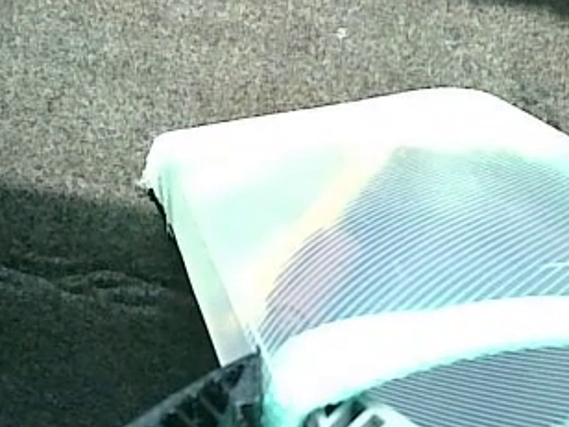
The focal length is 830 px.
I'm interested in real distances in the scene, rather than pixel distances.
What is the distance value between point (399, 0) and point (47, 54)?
11.5 cm

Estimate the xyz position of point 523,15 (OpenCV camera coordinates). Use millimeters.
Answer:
(79, -65, 276)

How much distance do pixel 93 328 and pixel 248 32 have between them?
0.353ft

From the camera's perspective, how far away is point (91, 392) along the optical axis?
268mm

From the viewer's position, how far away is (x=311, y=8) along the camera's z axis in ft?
0.91

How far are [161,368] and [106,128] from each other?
8.0cm

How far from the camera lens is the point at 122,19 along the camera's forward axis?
280 mm

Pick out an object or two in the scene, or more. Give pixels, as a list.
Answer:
- pouch [532,263]

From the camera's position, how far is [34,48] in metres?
0.28

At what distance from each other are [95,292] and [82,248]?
15 mm

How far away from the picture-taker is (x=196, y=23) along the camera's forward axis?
27.9 centimetres

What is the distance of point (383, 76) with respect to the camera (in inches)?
10.89

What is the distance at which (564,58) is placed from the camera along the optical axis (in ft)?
0.90

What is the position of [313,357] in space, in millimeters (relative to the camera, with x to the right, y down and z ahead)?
(4, 22, 128)

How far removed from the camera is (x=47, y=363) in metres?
0.27
